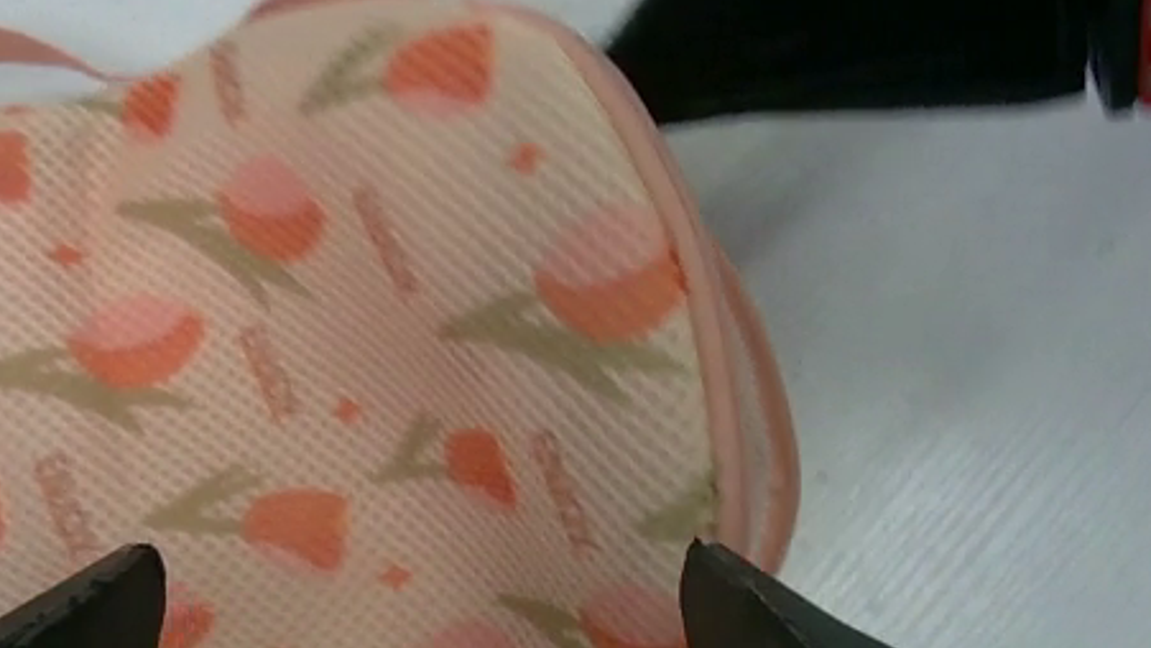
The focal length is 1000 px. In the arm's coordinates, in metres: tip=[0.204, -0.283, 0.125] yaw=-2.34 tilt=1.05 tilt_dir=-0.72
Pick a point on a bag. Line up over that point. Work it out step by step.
Bag: at (353, 309)
Spot straight below the gripper: (469, 571)
Offset right in the picture ~ -0.022 m
Offset up in the picture ~ 0.052 m
Picture right, in the arm's axes = (cos(yaw), sin(yaw)) = (cos(-2.34), sin(-2.34)) = (-0.696, -0.718)
Picture up, in the arm's axes = (-sin(yaw), cos(yaw)) = (0.718, -0.696)
Move = offset right * picture right + offset up * picture up = -0.022 * (-0.696, -0.718) + 0.052 * (0.718, -0.696) = (0.053, -0.020) m
New position = tip + move = (0.204, -0.283) + (0.053, -0.020) = (0.257, -0.303) m
Length of the move = sqrt(0.053**2 + (-0.020)**2) = 0.057 m
Lined up before moving (within 0.02 m)? 0.057 >= 0.02, so no
